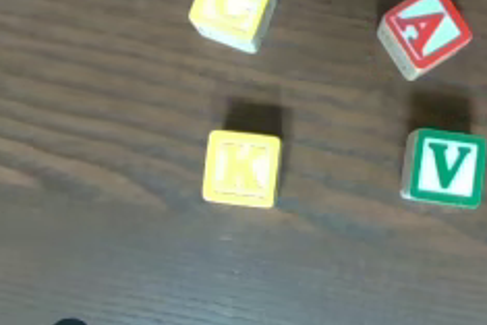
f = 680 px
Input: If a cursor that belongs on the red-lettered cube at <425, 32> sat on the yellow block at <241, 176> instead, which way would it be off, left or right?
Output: left
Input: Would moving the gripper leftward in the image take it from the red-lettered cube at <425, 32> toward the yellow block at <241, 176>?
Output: yes
